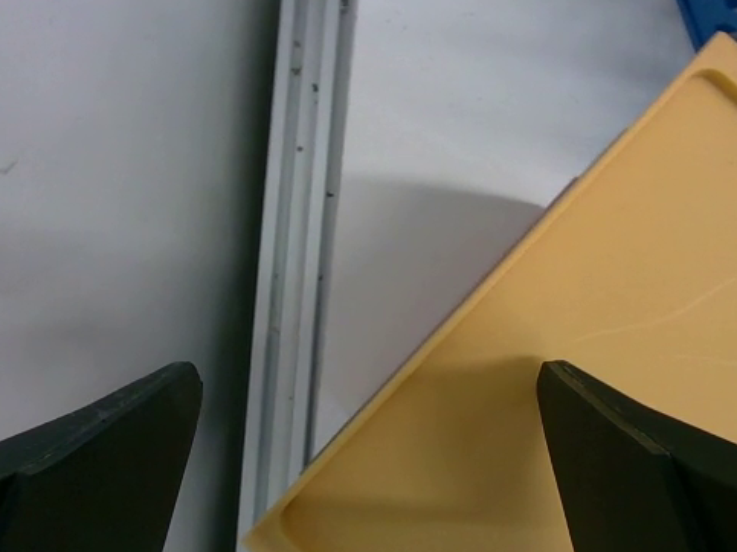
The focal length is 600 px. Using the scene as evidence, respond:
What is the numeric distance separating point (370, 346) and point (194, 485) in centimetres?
18.5

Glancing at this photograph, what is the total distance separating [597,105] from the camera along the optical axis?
37.3cm

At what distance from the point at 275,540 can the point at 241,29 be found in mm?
438

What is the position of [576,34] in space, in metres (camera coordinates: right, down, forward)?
(0.132, -0.153, 0.379)

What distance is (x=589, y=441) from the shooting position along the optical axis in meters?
0.111

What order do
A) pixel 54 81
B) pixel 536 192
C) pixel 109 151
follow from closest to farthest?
pixel 54 81
pixel 109 151
pixel 536 192

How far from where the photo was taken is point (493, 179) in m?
0.377

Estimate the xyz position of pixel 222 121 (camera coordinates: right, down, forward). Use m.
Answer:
(-0.111, -0.117, 0.464)

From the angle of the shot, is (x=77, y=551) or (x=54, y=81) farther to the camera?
(x=54, y=81)

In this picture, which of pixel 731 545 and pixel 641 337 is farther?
pixel 641 337

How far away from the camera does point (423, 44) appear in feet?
1.280

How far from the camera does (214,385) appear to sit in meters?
0.470

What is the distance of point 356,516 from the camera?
154 millimetres

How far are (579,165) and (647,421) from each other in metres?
0.303

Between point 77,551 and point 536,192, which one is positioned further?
point 536,192

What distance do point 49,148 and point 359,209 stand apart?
0.580ft

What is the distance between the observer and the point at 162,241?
385 mm

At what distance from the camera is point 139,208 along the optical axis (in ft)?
1.178

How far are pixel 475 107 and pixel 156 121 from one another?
0.648 feet

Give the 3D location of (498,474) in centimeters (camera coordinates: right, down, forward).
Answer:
(3.4, 5.2, 15.1)

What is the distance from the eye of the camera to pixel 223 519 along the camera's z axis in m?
0.489

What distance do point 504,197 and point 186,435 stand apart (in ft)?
0.917

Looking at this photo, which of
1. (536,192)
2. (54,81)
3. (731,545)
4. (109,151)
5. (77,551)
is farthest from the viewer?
(536,192)
